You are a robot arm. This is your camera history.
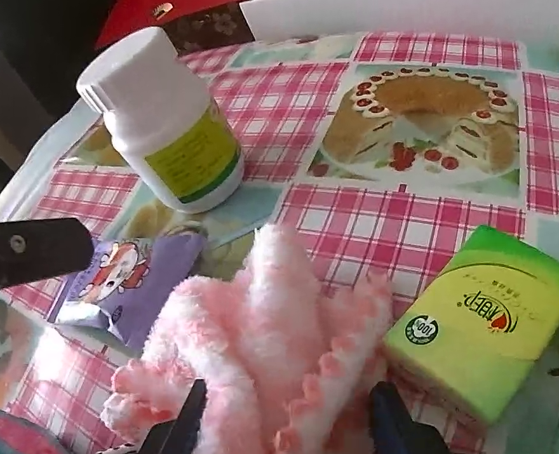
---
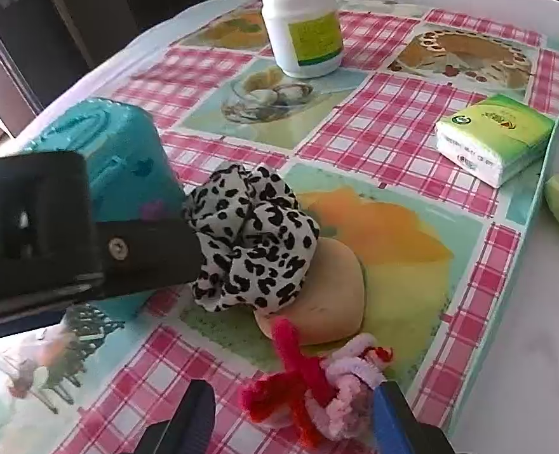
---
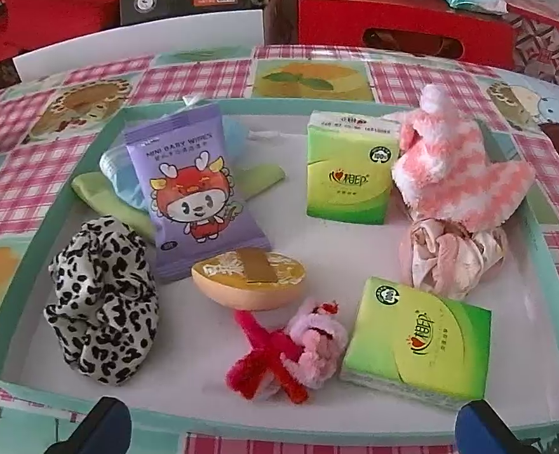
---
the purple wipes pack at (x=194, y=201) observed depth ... 207 millimeters.
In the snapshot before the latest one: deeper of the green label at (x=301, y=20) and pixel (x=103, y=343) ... The green label at (x=301, y=20).
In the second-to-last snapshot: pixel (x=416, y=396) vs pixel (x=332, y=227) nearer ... Pixel (x=416, y=396).
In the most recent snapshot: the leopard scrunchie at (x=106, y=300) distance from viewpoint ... 167 millimeters.
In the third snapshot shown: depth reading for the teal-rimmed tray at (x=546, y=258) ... 177 millimeters.
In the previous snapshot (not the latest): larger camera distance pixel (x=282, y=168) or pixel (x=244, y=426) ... Pixel (x=282, y=168).
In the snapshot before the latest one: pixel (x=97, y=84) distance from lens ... 407 millimeters.
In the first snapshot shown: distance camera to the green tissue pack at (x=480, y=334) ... 105 millimeters.
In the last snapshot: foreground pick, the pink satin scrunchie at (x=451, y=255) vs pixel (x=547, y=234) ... The pink satin scrunchie at (x=451, y=255).
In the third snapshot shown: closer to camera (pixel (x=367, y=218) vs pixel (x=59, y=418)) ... Pixel (x=59, y=418).
